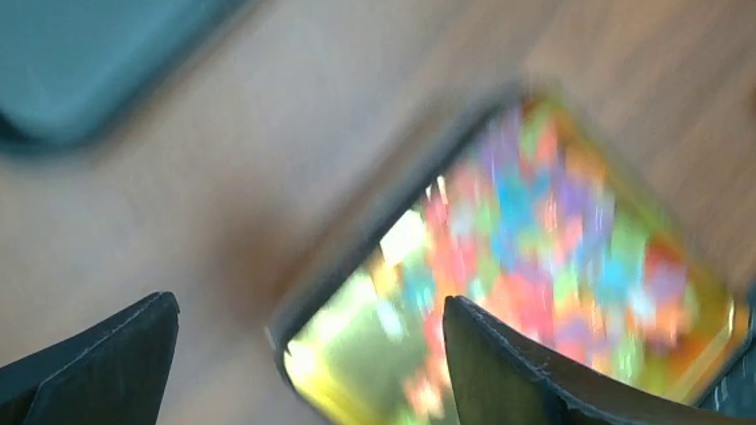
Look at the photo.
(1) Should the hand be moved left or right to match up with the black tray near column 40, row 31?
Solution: My answer: left.
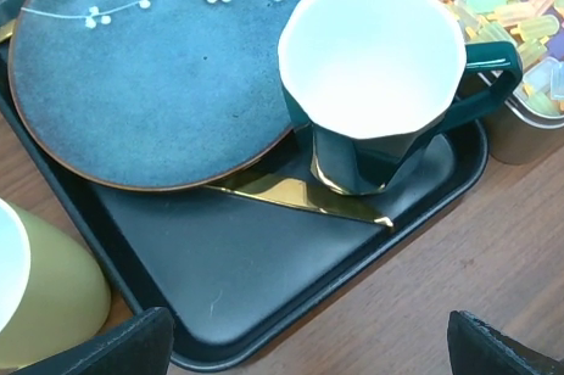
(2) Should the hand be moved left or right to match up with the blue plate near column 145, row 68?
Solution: My answer: left.
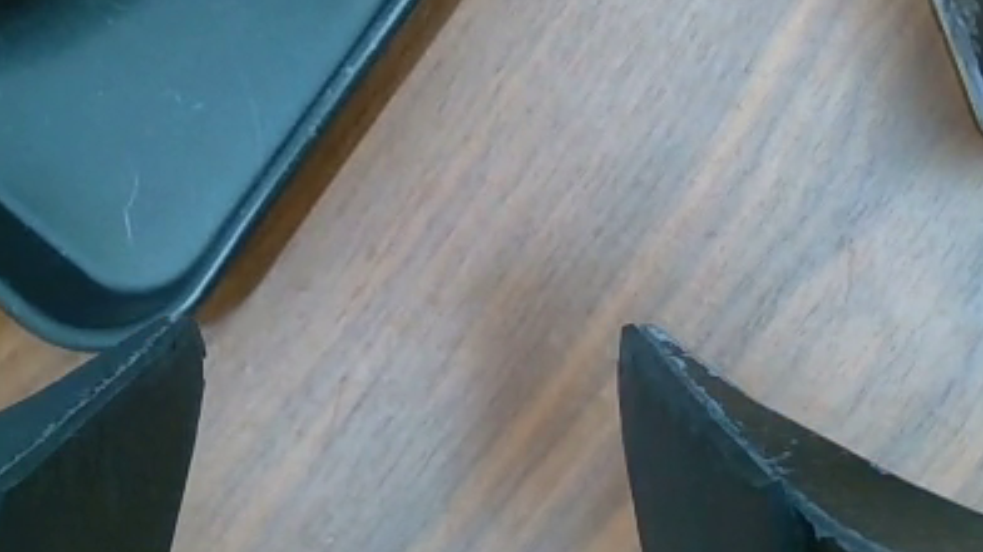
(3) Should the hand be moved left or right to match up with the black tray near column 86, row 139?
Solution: My answer: left.
